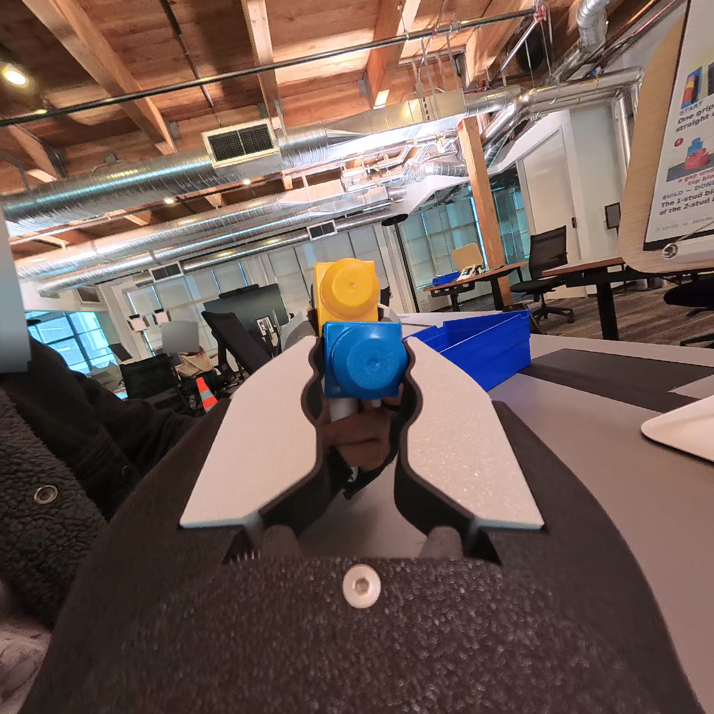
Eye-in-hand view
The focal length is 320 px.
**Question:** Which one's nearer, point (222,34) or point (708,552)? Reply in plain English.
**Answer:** It looks like point (708,552) is nearer.

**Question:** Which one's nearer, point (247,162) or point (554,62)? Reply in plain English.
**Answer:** It looks like point (247,162) is nearer.

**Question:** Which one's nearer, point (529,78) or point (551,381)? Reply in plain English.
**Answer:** It looks like point (551,381) is nearer.

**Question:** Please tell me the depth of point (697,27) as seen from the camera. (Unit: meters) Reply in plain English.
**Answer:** I'd say 0.28 metres.

